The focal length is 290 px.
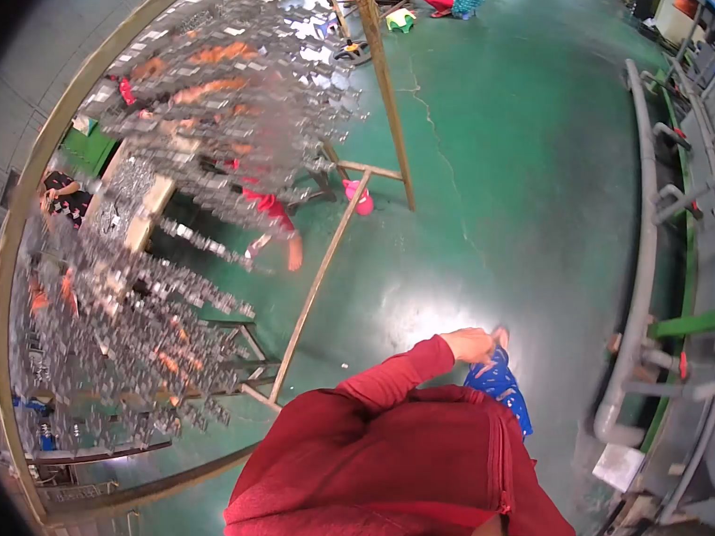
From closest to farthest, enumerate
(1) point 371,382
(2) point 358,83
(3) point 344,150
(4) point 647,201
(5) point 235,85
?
(1) point 371,382 < (5) point 235,85 < (4) point 647,201 < (3) point 344,150 < (2) point 358,83

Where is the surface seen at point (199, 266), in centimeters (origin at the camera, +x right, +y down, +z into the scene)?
(-107.6, -1.3, 175.1)

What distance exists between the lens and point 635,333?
2.822 feet

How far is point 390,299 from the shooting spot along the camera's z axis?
4.799 feet

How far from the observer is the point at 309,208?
1.723 metres

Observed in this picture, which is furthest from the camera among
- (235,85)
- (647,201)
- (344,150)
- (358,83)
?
(358,83)

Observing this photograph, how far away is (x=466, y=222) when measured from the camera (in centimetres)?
145.7

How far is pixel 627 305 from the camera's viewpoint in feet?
3.378

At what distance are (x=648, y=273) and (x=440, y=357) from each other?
1420mm

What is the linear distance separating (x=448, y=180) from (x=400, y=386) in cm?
140.7

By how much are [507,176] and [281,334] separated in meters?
1.612

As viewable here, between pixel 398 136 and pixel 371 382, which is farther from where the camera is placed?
pixel 398 136

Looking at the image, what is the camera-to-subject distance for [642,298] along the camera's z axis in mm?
882

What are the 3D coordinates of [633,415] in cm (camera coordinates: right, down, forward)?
(138.3, 77.2, 80.4)

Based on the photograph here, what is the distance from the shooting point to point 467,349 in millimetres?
419

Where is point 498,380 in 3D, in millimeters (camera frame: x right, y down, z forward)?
(356, 291, 636)

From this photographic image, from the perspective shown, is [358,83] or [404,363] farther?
[358,83]

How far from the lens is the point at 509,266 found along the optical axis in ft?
4.405

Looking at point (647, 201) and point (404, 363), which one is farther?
point (647, 201)

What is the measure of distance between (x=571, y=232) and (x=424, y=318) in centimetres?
95.8

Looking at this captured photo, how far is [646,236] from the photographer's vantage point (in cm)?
90.5

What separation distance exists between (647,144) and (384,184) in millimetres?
1838

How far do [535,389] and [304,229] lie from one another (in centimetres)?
152.3
